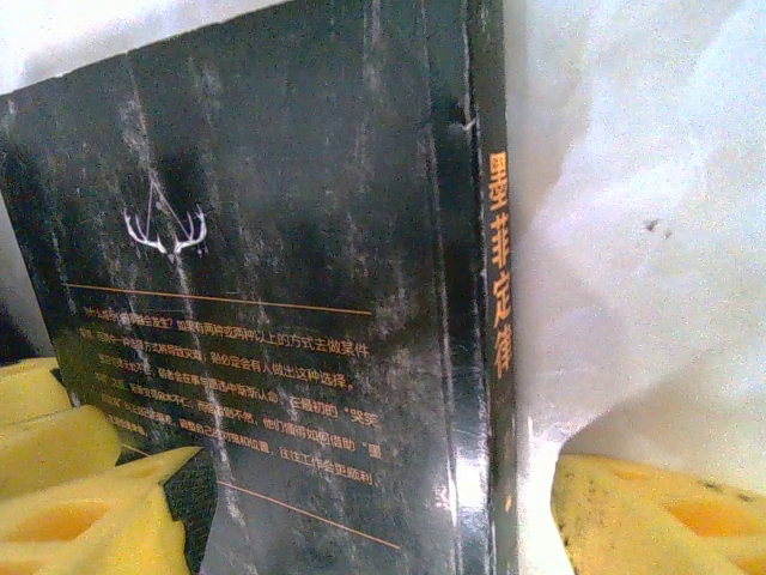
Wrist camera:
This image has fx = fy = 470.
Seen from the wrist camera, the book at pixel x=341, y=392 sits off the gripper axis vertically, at 1.6 cm up.
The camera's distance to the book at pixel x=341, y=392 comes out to 9.0 cm.
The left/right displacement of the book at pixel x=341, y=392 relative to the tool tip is 0.9 cm left.
